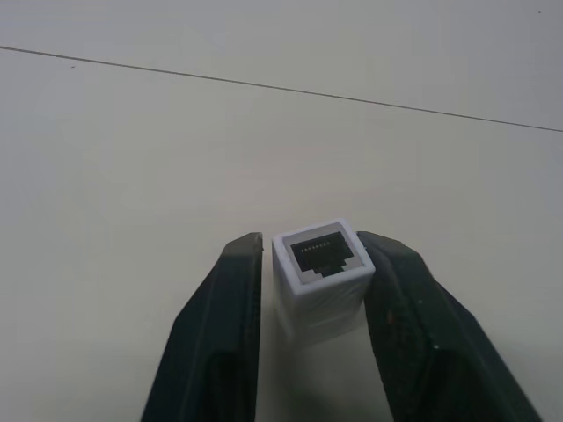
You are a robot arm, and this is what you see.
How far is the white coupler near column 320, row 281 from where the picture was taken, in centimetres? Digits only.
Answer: 8.1
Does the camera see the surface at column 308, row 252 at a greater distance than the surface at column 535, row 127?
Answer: Nope.
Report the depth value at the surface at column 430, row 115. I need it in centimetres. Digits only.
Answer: 17.1
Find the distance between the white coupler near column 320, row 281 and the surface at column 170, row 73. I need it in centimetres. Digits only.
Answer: 16.1
